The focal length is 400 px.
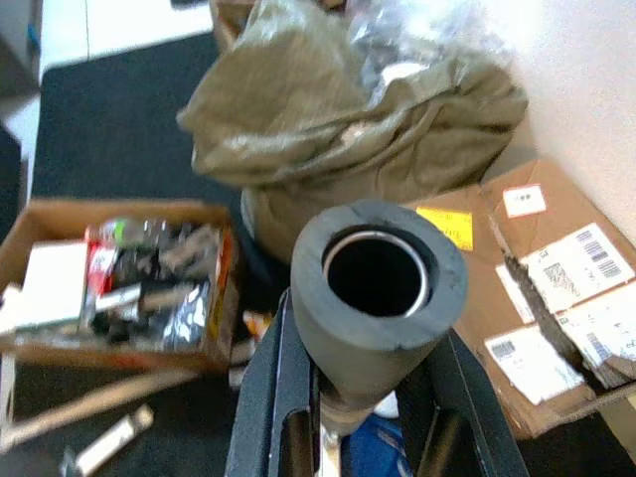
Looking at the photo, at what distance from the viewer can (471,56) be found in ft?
2.116

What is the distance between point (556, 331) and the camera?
59.6cm

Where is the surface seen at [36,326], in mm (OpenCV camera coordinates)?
(-554, 176, 767)

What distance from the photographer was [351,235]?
2.75 inches

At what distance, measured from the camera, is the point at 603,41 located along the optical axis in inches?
21.09

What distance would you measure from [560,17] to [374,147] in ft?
1.098

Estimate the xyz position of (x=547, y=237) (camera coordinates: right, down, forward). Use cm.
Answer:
(37.0, 0.1, 63.6)

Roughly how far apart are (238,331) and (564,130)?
0.740 metres

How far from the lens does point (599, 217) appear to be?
621mm

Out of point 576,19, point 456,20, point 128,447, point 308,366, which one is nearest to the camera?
point 308,366

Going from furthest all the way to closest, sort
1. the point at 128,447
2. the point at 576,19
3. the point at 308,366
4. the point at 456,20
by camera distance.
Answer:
the point at 128,447, the point at 456,20, the point at 576,19, the point at 308,366

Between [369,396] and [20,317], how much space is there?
92.0 centimetres

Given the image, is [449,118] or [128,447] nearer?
[449,118]

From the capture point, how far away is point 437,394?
73 millimetres

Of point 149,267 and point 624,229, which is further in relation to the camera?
point 149,267

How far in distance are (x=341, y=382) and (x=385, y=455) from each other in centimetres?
77.8

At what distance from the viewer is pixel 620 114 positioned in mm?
547

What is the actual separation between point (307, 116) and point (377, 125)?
0.444ft

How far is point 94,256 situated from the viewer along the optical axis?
0.868m

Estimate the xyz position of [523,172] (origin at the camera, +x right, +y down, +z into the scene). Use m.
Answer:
(0.352, -0.110, 0.676)

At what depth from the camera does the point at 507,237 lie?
641mm

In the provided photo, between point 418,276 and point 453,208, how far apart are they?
613mm

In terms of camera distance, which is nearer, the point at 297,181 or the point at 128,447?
the point at 297,181
